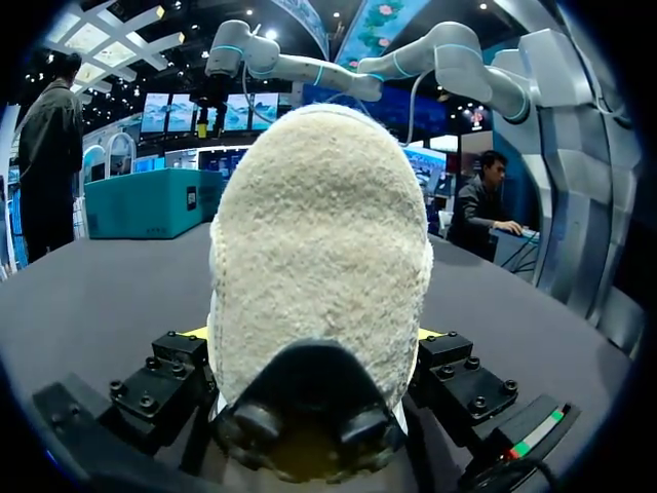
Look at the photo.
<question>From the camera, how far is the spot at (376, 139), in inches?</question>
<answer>Depth: 2.2in.</answer>
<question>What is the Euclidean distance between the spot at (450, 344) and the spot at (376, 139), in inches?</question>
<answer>Straight line: 3.1in.</answer>
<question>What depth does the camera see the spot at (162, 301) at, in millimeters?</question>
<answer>Approximately 165mm.</answer>
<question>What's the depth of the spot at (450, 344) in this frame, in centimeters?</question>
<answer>Looks like 6.7cm.</answer>
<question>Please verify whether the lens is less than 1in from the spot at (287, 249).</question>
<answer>No.</answer>
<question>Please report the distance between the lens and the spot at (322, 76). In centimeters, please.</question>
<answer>I'd say 55.7cm.</answer>
